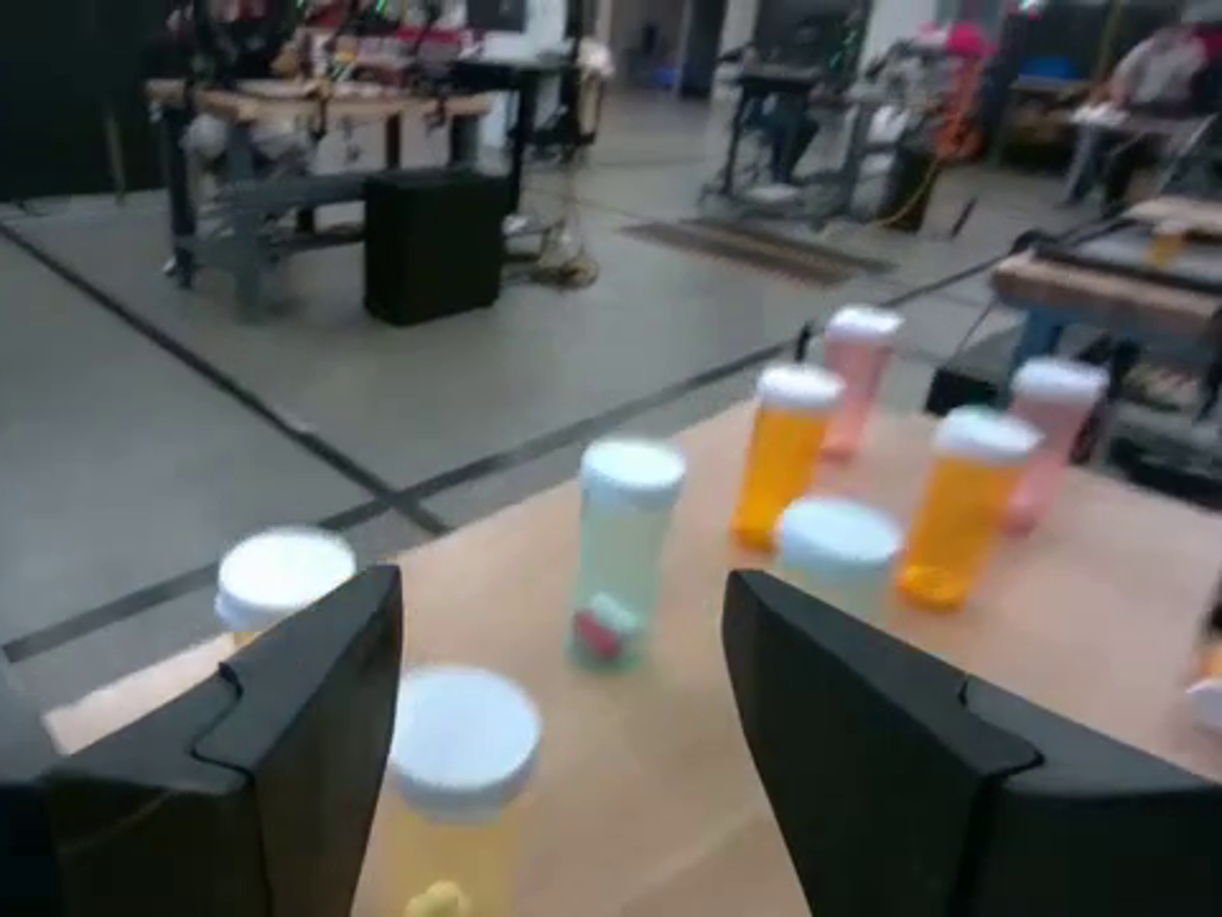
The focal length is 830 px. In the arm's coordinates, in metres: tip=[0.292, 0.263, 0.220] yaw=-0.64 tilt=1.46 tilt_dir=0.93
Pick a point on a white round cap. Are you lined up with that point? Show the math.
White round cap: at (989, 436)
Spot straight below the gripper: below the image
Gap right in the image ~ 0.138 m
Gap up in the image ~ 0.136 m
Image right, in the arm's axes = (cos(yaw), sin(yaw)) = (cos(-0.64), sin(-0.64)) = (0.802, -0.597)
Image up, in the arm's axes = (-sin(yaw), cos(yaw)) = (0.597, 0.802)
Move = gap right * image right + gap up * image up = 0.138 * (0.802, -0.597) + 0.136 * (0.597, 0.802) = (0.192, 0.027) m
New position = tip + move = (0.292, 0.263) + (0.192, 0.027) = (0.484, 0.290) m
Length of the move = sqrt(0.192**2 + 0.027**2) = 0.194 m
Lined up (within 0.02 m)? 0.194 >= 0.02, so no
